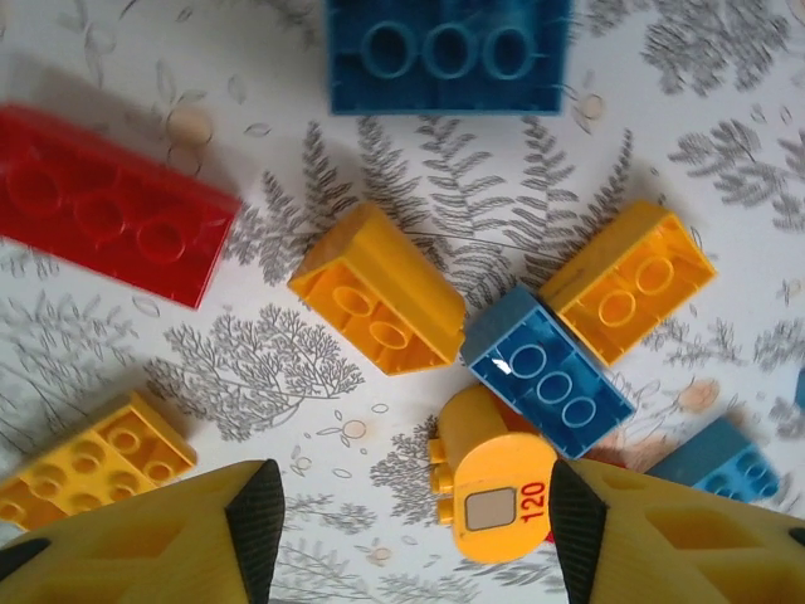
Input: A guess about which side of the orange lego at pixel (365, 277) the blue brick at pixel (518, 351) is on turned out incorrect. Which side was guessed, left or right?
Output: left
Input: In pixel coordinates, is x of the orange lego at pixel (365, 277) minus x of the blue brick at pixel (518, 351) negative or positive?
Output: negative
